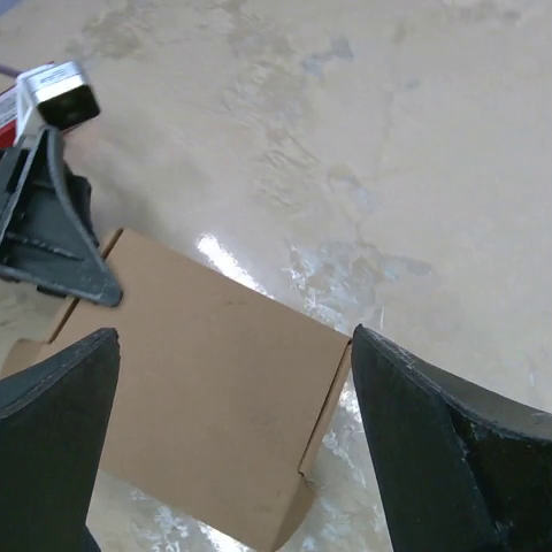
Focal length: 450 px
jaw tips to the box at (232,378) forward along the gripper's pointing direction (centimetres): 6
